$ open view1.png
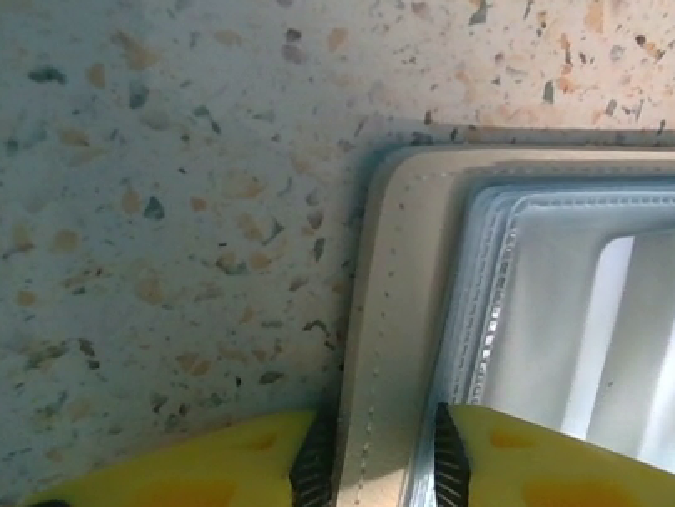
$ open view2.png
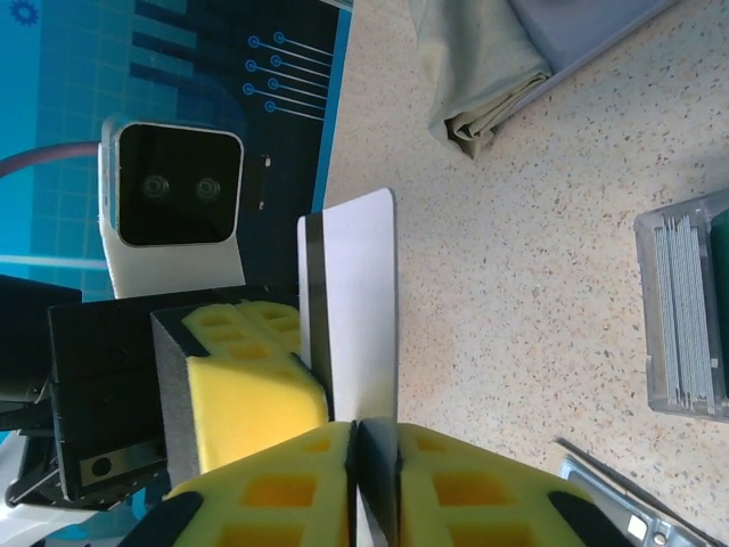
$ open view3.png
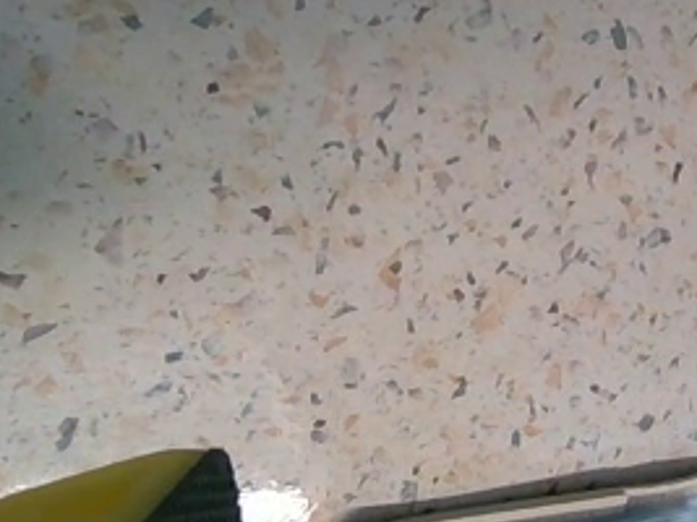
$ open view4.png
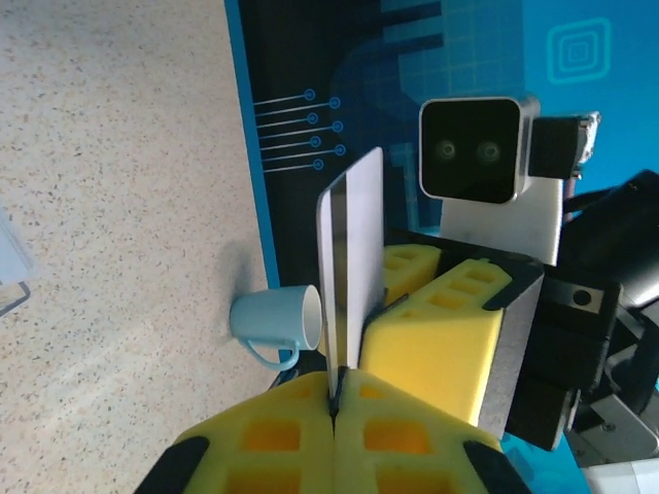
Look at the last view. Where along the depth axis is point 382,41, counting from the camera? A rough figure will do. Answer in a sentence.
Along the camera's viewing axis, point 382,41 is 600 mm out.
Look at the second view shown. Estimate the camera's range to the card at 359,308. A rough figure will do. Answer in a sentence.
The card at 359,308 has a depth from the camera of 83 mm.
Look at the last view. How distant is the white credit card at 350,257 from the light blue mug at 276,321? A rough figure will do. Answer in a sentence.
Measured point to point, the light blue mug at 276,321 and the white credit card at 350,257 are 423 mm apart.
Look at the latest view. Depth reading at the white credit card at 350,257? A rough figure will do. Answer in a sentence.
The estimated depth of the white credit card at 350,257 from the camera is 85 mm.
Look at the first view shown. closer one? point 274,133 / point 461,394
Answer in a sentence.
Of point 274,133 and point 461,394, nearest the camera position is point 274,133.
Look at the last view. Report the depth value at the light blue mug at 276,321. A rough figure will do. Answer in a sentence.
The estimated depth of the light blue mug at 276,321 from the camera is 492 mm.
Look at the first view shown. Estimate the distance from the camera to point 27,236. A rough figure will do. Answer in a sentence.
Point 27,236 has a depth from the camera of 66 mm.
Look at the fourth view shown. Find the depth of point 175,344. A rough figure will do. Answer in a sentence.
Looking through the camera, point 175,344 is about 410 mm away.
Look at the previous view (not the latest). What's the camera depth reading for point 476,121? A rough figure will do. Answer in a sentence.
By my estimate, point 476,121 is 148 mm from the camera.
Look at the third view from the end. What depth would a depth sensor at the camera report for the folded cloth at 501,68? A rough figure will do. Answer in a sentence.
The camera depth at the folded cloth at 501,68 is 370 mm.
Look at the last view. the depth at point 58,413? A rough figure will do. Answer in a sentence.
The distance between the lens and point 58,413 is 278 mm.
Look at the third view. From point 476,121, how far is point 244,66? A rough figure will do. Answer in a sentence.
The distance of point 476,121 from point 244,66 is about 37 mm.
